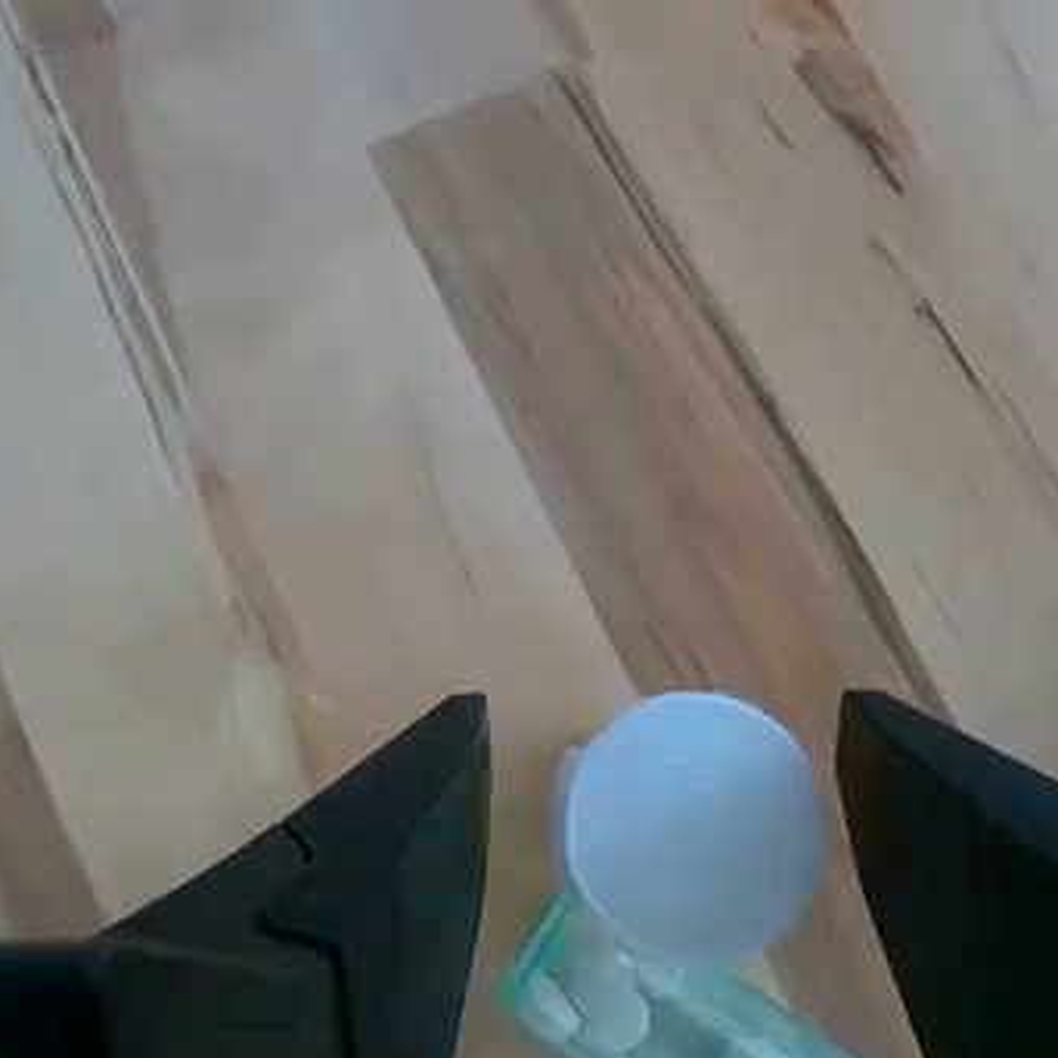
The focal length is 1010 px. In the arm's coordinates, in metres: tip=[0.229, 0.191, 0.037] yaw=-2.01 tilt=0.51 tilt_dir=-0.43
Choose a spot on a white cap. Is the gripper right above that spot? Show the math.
White cap: pixel (693, 836)
Spot straight below the gripper: (676, 732)
Offset right in the picture ~ 0.002 m
Offset up in the picture ~ -0.010 m
Picture right, in the arm's axes = (cos(yaw), sin(yaw)) = (cos(-2.01), sin(-2.01)) = (-0.425, -0.905)
Picture up, in the arm's axes = (-sin(yaw), cos(yaw)) = (0.905, -0.425)
Move = offset right * picture right + offset up * picture up = 0.002 * (-0.425, -0.905) + (-0.010) * (0.905, -0.425) = (-0.010, 0.002) m
Target = tip + move = (0.229, 0.191) + (-0.010, 0.002) = (0.219, 0.193) m
Distance to move = sqrt((-0.010)**2 + 0.002**2) = 0.010 m
Lined up (within 0.02 m)? 0.010 < 0.02, so yes
